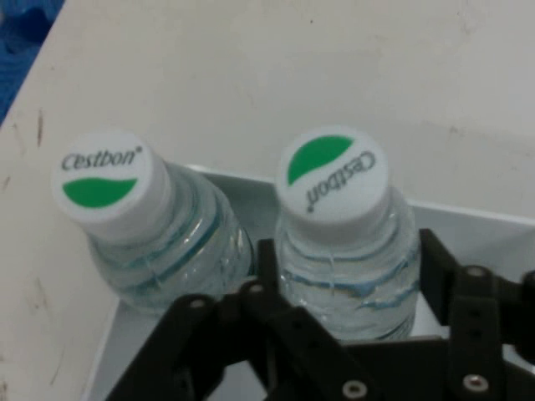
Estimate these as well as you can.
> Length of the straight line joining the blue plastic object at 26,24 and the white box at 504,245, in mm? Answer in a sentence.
The distance is about 476 millimetres.
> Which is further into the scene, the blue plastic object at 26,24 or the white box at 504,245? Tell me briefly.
Probably the blue plastic object.
